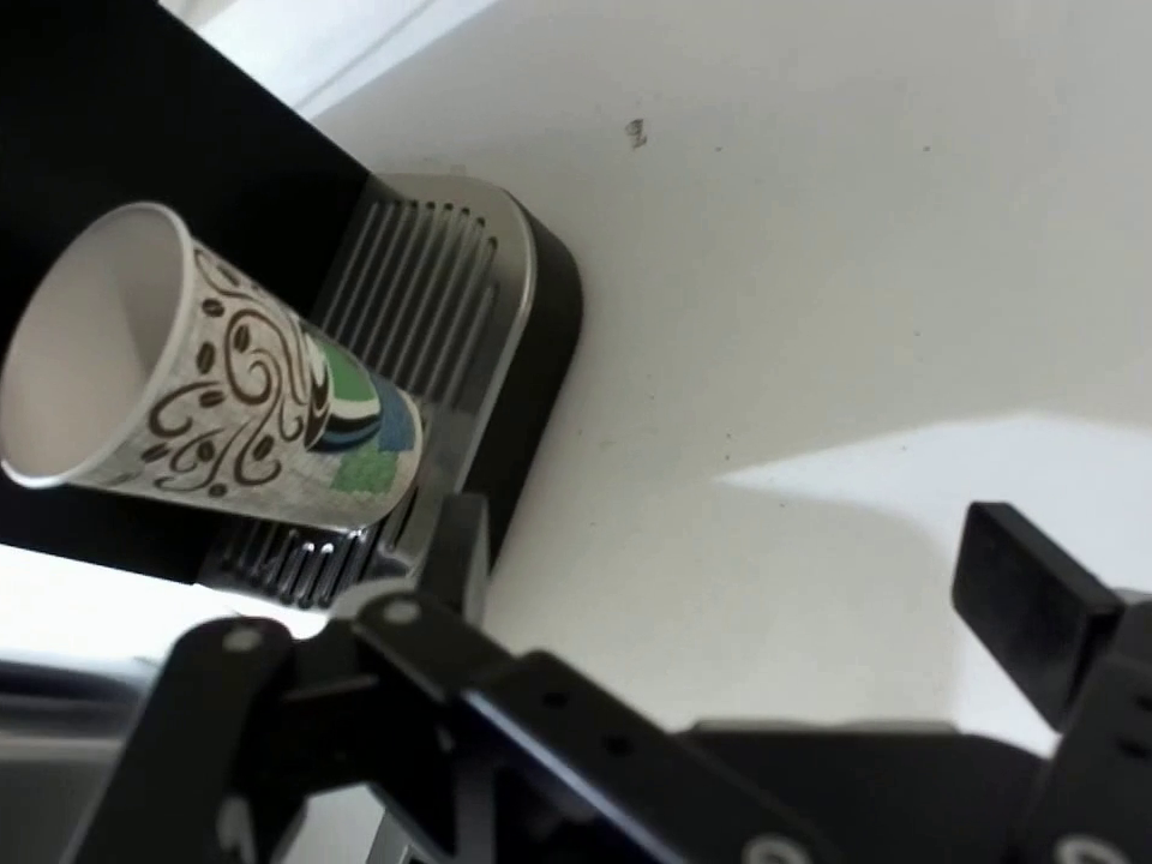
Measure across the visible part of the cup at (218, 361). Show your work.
Actual span ≈ 7.4 cm
Endpoints: (197, 508), (233, 266)
Span in pixels = √((233 − 197)² + (508 − 266)²) = 245 px
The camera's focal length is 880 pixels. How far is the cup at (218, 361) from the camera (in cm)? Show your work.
Distance = focal length × actual span / span in pixels = 880 × 7.4 / 245 = 26.6 cm
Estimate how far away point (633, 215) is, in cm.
36.0
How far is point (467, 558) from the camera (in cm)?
13.2
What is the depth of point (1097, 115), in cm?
27.4
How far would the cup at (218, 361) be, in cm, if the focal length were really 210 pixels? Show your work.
Distance = focal length × actual span / span in pixels = 210 × 7.4 / 245 = 6.3 cm
